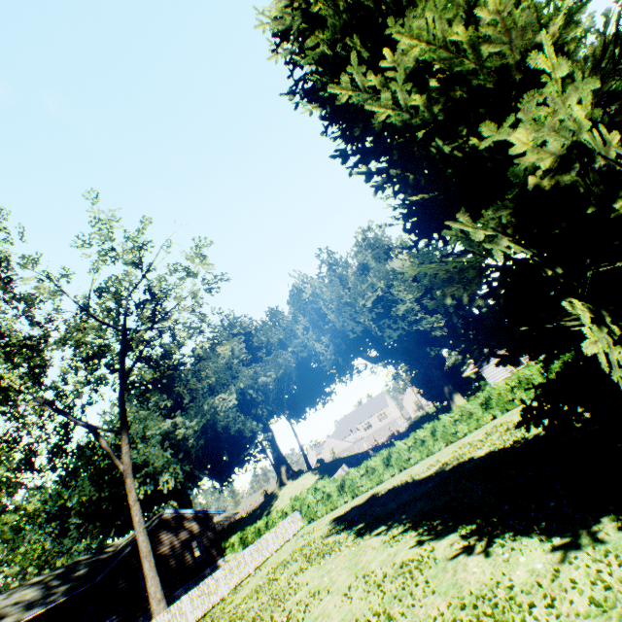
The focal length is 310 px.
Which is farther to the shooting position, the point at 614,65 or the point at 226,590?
the point at 226,590

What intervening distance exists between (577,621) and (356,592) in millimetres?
6262

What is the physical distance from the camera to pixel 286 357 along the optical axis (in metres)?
44.8

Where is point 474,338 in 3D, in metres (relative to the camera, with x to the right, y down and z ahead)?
(4.55, 0.77, 8.65)

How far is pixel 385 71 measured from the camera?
31.3ft

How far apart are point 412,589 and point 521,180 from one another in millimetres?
8769

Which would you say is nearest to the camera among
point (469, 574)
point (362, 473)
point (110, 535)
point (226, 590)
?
point (469, 574)

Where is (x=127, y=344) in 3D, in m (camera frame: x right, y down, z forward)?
(-11.62, 2.13, 19.73)

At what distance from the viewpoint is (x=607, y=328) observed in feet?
16.0

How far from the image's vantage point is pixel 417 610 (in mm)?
6141

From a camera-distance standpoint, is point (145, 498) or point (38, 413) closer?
point (38, 413)

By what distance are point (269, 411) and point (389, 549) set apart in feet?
135

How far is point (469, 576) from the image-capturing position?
6.20 m

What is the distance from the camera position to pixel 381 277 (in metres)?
31.4

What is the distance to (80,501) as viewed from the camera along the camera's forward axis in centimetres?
3406

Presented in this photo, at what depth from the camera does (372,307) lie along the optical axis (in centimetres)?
3105

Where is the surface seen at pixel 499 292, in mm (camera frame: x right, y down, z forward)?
(3973, -400, 6570)

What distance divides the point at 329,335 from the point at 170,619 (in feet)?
89.2

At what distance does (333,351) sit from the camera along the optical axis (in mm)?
35656

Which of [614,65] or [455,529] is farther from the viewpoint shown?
[455,529]

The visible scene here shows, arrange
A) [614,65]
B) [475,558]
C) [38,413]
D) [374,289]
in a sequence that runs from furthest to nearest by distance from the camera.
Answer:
[374,289] → [38,413] → [475,558] → [614,65]

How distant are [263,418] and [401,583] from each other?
4538cm

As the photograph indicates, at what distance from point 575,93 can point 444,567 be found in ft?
30.8
